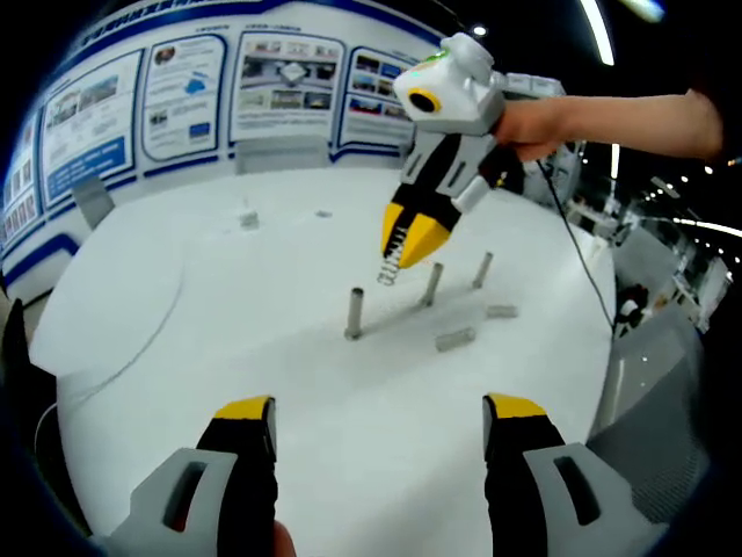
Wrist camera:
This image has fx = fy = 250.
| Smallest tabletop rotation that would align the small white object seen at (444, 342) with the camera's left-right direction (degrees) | 19 degrees |
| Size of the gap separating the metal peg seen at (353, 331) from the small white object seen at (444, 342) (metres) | 0.078 m |
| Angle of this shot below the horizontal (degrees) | 34 degrees |
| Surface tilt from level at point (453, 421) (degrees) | 0 degrees |
